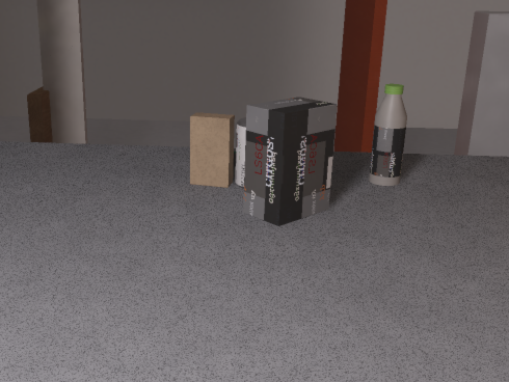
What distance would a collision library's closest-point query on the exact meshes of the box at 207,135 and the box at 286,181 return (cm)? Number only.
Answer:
10.3
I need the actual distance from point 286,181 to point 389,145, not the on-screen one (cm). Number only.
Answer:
27.1
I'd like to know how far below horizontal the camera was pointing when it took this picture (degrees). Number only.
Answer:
18
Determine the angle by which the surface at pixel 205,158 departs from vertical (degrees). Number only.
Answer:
0
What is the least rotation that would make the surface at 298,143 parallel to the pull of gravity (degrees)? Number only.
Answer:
0
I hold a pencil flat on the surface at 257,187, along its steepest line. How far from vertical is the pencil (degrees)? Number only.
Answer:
0
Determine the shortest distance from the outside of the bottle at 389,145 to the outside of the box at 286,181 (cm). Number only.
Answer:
16.5
